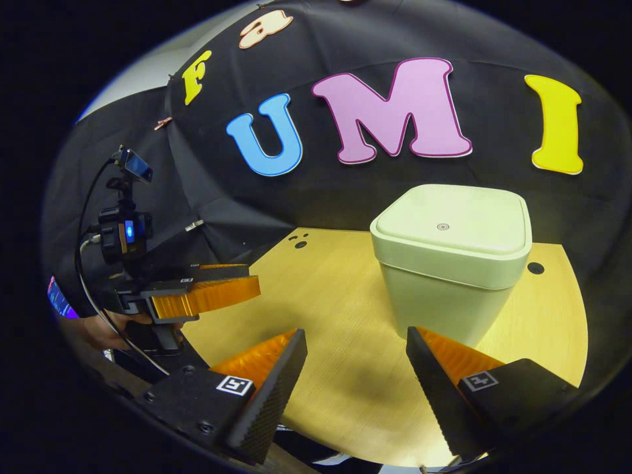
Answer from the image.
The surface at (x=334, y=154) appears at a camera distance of 56.1 centimetres.
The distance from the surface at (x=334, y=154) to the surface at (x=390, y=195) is 21.1 centimetres.
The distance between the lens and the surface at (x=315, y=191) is 72.4 centimetres.
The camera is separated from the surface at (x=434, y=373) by 7.5 centimetres.
